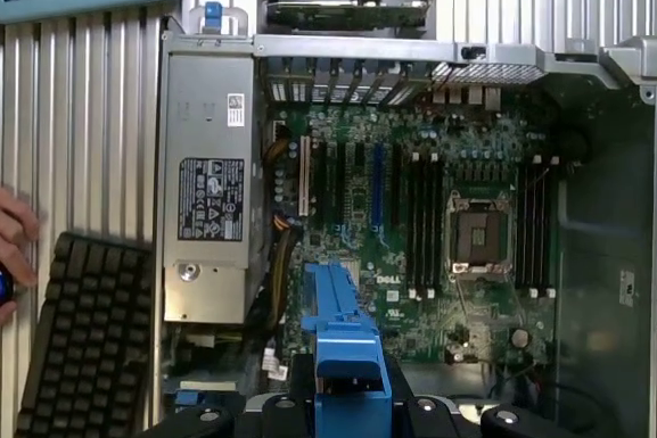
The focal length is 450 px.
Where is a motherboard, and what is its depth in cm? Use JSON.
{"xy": [429, 196], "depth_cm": 49.7}
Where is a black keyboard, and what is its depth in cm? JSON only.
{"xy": [90, 349], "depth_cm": 47.1}
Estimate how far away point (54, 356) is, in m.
0.471
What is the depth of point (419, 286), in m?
0.495
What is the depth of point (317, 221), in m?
0.493
